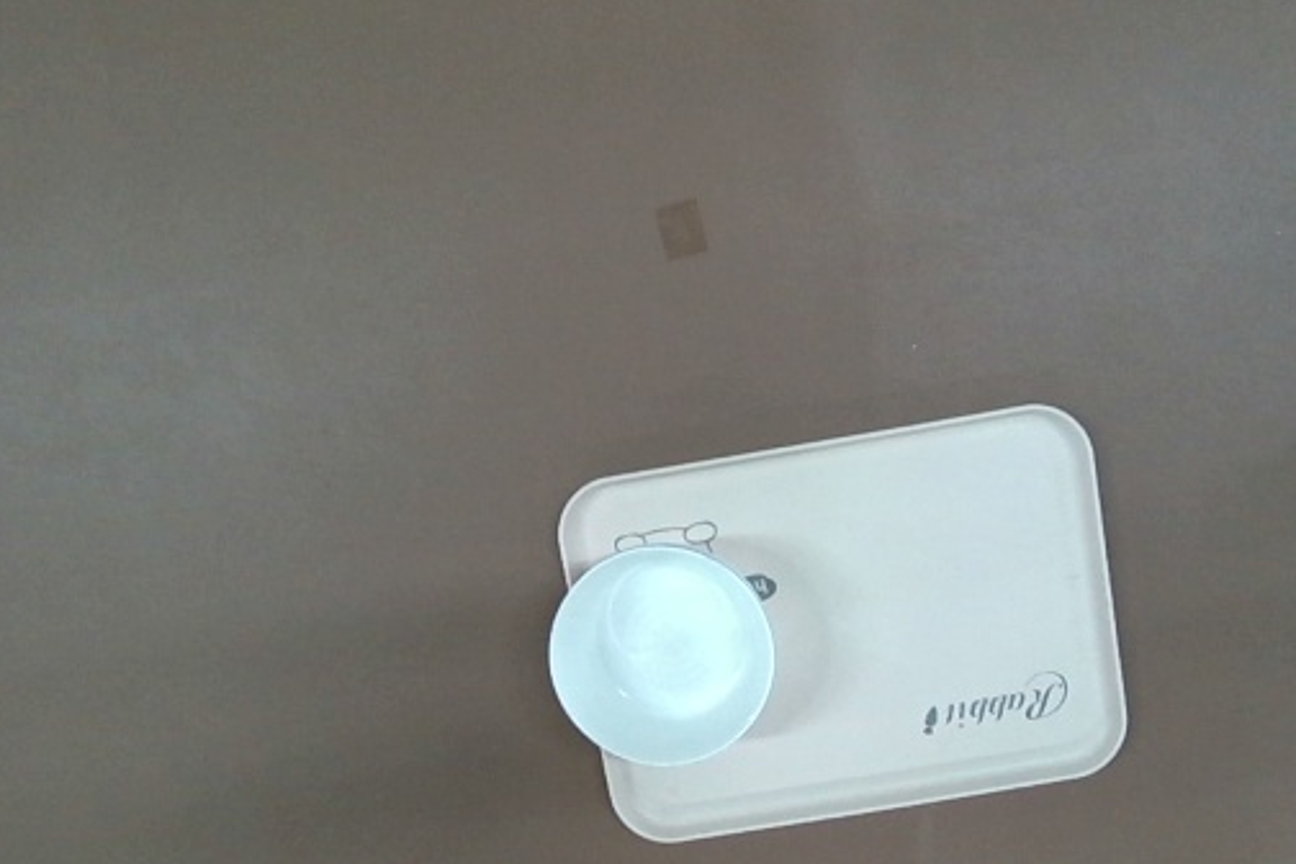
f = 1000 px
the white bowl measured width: 118 millimeters.
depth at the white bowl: 568 millimeters.
